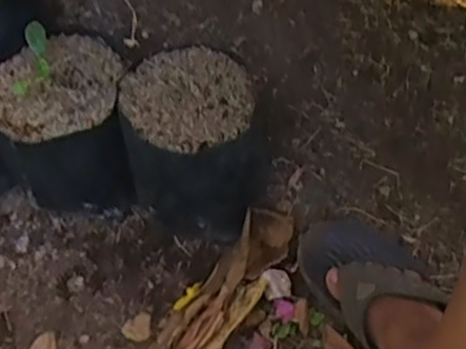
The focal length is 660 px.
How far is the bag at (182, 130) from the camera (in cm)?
74.3
